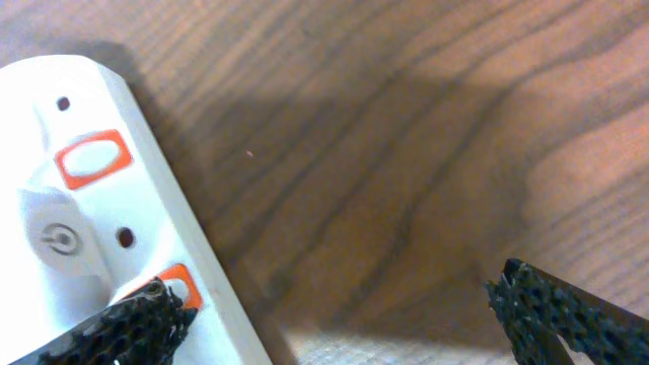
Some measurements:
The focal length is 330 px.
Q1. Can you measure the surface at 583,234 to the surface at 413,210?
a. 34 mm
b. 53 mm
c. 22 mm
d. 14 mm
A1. b

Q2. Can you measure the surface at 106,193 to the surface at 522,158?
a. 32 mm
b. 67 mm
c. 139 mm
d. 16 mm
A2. c

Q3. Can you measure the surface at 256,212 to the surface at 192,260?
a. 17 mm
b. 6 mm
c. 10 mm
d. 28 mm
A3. d

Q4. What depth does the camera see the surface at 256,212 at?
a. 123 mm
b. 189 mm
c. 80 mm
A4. a

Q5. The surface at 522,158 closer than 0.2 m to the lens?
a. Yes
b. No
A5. a

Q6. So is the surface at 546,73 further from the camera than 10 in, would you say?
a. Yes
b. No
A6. b

